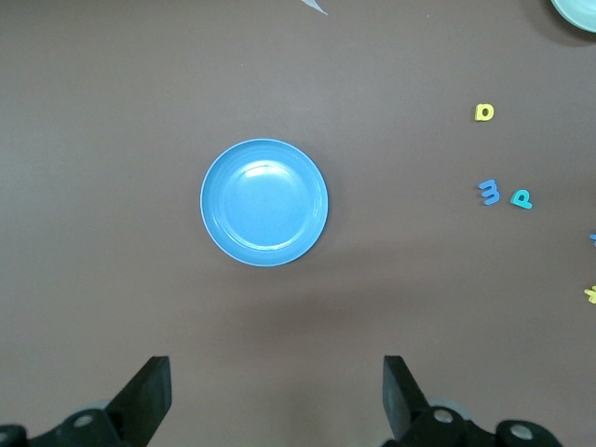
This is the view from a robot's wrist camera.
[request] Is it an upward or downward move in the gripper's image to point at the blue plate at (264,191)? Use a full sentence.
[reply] To be aimed dead at the blue plate at (264,191), I should move in my camera view up.
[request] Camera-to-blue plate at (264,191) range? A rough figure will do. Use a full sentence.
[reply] The distance from the camera to the blue plate at (264,191) is 0.57 m.
